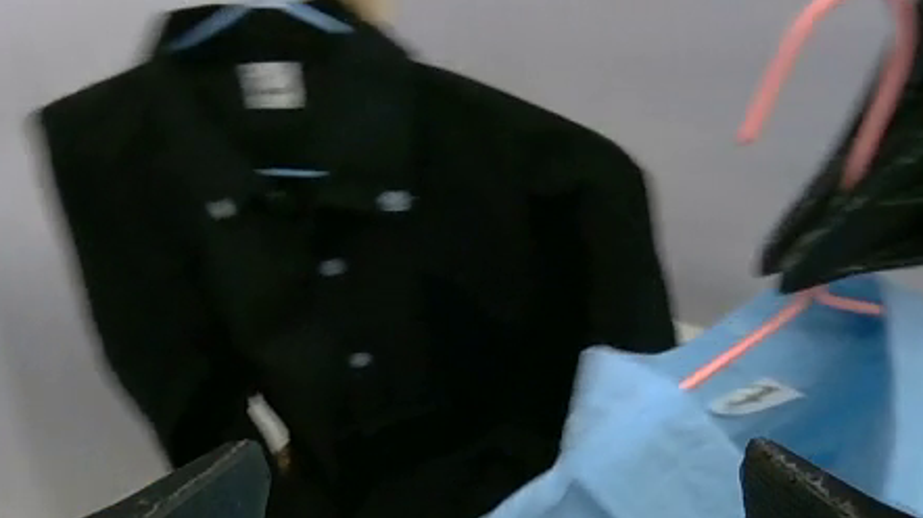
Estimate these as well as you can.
distance gripper fingertips→the black shirt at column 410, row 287?
A: 16.3 in
B: 9.5 in
C: 3.2 in
D: 5.5 in
A
